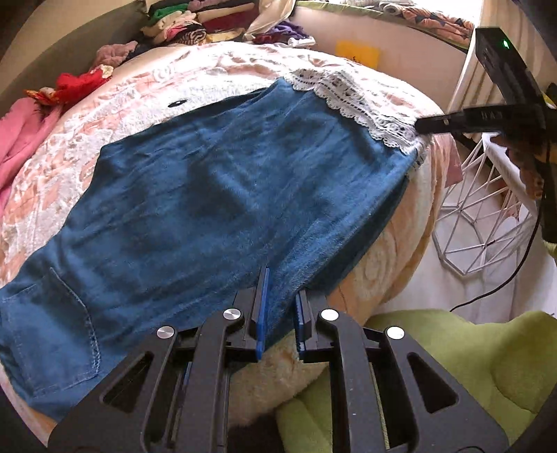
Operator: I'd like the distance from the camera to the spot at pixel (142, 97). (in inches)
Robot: Approximately 12.1 in
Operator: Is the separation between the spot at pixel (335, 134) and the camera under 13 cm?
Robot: No
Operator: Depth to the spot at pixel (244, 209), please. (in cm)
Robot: Approximately 14.8 cm
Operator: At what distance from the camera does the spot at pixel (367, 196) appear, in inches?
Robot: Approximately 6.0 in
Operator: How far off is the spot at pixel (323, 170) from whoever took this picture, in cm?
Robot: Approximately 16.6 cm
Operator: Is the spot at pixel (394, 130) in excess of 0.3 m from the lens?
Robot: No
